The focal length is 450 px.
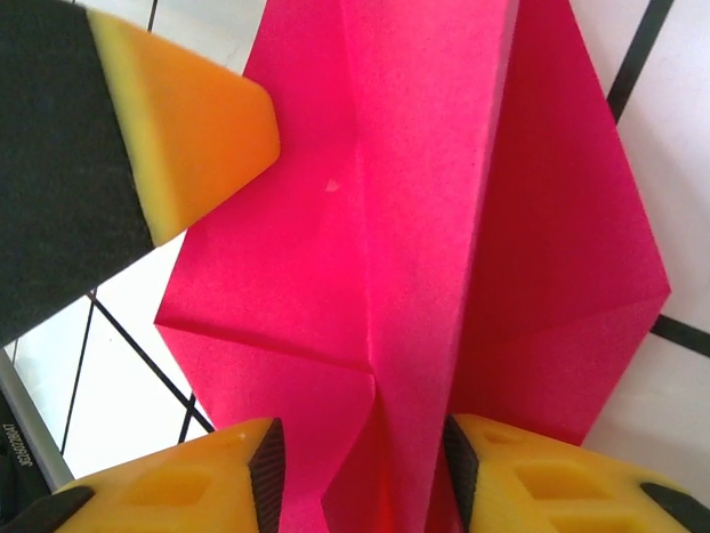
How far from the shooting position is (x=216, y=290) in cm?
10.4

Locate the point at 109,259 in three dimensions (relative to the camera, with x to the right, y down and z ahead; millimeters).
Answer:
(-39, -1, 70)

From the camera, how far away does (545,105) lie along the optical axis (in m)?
0.088

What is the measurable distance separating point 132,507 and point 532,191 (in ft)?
0.280

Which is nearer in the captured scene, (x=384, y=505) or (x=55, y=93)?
(x=55, y=93)

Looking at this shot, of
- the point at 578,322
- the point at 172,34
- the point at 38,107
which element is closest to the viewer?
the point at 38,107

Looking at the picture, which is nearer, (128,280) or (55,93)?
(55,93)

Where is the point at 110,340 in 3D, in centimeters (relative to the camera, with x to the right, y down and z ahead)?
(-12.2, 3.7, 22.1)

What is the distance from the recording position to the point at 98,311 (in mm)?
230

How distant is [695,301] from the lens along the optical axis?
0.079 meters

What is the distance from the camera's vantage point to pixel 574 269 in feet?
0.282

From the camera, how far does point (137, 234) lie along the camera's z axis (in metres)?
0.071

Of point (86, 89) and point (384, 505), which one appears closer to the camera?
point (86, 89)

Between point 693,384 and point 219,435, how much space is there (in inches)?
3.35

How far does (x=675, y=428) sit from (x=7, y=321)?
0.368 ft

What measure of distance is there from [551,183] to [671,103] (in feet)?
0.081

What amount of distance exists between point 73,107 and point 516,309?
0.083 meters

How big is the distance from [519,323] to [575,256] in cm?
1.7

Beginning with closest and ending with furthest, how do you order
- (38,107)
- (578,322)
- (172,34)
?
(38,107) → (578,322) → (172,34)

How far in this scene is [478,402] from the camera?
92 millimetres

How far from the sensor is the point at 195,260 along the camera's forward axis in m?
0.103

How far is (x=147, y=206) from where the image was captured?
0.071 metres

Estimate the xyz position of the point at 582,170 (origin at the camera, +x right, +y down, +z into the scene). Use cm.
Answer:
(4.3, -1.8, 8.6)
